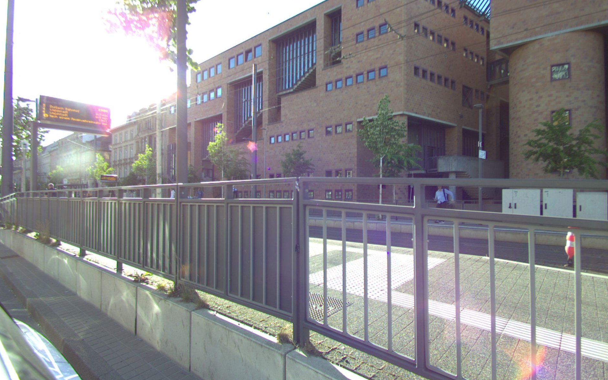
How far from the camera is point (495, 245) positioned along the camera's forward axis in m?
9.21

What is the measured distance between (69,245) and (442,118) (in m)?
31.9

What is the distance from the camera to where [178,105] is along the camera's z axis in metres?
3.11

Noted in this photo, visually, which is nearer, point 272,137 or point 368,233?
point 368,233

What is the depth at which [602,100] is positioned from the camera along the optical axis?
2311 centimetres

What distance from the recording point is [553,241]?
352 inches

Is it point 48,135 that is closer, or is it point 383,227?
point 383,227

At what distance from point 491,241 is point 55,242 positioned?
35.7 feet

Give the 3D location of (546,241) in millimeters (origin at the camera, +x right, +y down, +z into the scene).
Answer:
(6743, 1406, 9028)

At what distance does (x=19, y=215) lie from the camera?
7.97 m

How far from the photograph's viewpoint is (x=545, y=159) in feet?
67.6

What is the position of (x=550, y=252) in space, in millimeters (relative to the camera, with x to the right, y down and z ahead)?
(5917, 1458, 7770)

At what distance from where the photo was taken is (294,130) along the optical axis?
35797 mm

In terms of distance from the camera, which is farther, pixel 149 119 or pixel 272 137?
pixel 149 119

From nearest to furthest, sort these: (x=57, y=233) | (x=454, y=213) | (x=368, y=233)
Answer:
1. (x=57, y=233)
2. (x=368, y=233)
3. (x=454, y=213)

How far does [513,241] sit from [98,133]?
12337mm

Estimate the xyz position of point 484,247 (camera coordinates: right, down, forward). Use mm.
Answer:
(4733, 1466, 8504)

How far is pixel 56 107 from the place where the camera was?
8.16m

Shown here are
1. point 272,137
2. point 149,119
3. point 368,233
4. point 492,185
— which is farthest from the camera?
point 149,119

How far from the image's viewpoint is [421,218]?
1428 centimetres

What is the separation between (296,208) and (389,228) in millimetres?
7749

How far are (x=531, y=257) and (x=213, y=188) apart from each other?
1697 inches

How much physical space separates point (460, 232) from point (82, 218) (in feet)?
33.5
